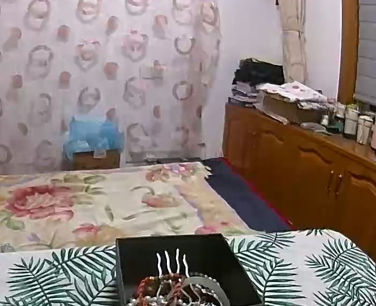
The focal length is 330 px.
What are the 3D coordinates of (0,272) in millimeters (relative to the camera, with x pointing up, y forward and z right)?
(-143, 345, -235)

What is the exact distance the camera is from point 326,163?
1.607 m

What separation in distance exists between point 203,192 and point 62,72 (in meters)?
1.264

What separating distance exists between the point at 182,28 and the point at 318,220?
4.912 feet

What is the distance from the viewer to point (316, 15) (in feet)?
6.815

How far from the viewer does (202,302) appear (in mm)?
320

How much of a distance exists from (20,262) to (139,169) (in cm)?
114.5

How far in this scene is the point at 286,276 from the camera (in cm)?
40.9

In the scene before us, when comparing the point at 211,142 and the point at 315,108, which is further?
the point at 211,142

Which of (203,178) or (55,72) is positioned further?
(55,72)

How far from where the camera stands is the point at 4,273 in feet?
1.126

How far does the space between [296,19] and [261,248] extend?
210.2 cm

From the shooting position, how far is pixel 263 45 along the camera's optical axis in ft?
8.078

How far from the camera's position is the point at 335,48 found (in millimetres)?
1988

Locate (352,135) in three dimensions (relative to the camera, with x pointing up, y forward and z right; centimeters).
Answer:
(15.8, 178.6, 97.1)

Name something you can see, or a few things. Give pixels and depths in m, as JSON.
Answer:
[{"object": "floral cover", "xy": [67, 206], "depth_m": 1.135}]

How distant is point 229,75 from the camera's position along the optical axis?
2.451 metres

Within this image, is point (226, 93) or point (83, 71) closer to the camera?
point (83, 71)
